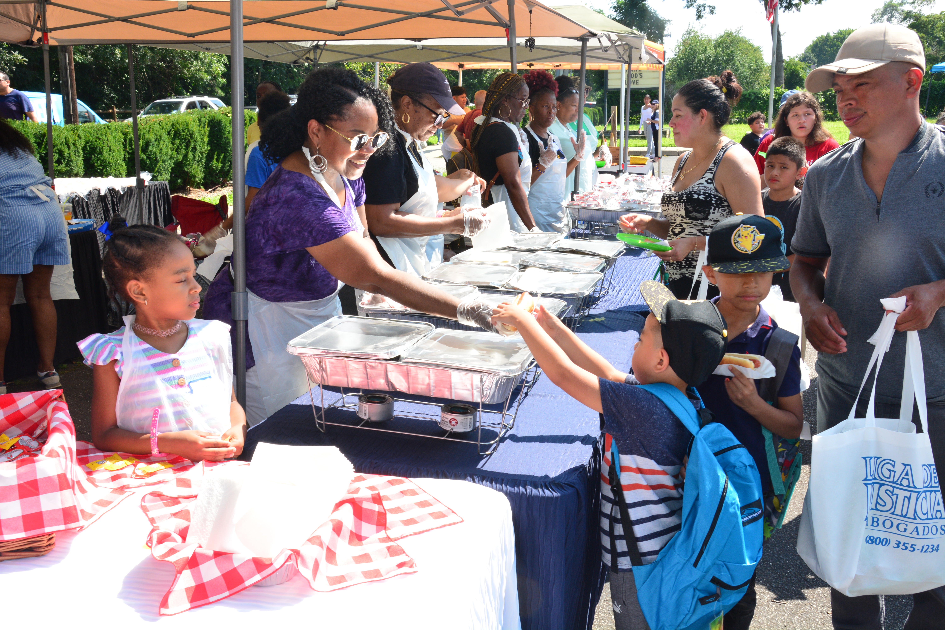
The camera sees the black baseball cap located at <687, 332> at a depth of 1.57 m.
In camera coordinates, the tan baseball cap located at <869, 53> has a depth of 1.88 m.
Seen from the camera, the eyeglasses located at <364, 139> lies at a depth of 2.13 m.
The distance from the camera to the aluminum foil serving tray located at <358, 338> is 1.89 m.
